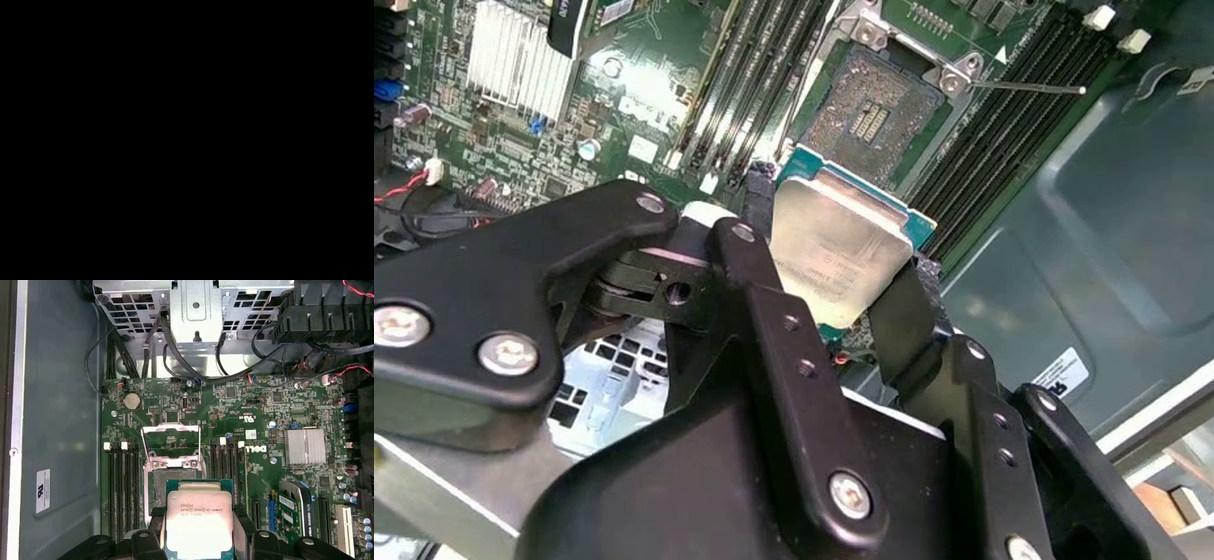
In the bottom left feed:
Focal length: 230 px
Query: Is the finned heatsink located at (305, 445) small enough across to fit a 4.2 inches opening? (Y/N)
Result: Y.
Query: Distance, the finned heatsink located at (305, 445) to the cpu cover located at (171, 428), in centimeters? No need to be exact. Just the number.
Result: 16
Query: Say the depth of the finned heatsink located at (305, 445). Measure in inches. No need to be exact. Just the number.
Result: 11
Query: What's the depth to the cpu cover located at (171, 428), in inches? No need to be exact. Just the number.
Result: 11
